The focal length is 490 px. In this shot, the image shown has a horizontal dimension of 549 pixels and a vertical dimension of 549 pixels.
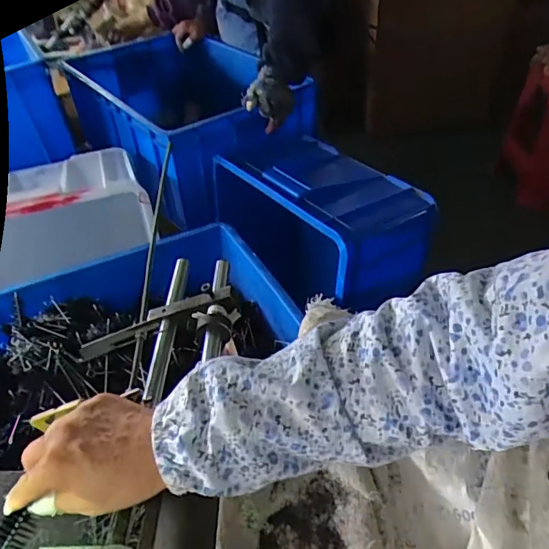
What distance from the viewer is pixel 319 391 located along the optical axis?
0.30m

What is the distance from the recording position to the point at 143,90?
1.28 metres

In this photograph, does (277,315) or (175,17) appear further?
(175,17)

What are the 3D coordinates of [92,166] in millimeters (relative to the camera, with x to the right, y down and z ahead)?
(-376, -225, 1014)

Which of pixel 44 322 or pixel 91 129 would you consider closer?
pixel 44 322

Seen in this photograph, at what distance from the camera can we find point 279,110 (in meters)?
0.97

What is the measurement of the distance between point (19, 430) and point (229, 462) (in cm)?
53.0

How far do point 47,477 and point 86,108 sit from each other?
3.653 ft

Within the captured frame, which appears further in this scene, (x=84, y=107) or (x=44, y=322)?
(x=84, y=107)

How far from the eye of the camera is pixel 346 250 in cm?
77.6

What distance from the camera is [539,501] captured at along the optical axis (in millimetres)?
367

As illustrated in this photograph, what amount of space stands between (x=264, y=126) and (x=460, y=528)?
0.77 metres

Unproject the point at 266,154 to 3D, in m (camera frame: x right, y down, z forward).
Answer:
(-0.017, -0.245, 1.000)

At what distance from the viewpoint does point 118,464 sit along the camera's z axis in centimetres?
31.1

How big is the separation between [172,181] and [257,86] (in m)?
0.25

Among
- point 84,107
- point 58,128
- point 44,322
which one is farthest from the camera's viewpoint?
point 84,107

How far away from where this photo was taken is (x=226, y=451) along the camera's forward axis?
0.30 m

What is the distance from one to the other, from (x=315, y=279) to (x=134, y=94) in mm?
676

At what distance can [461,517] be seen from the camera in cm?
42.7

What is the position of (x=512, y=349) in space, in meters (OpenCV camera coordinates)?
(0.120, 0.038, 0.248)

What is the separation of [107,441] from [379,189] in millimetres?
698

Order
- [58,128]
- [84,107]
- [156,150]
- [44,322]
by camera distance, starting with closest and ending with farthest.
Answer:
[44,322]
[156,150]
[58,128]
[84,107]

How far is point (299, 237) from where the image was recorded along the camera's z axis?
43.93 inches
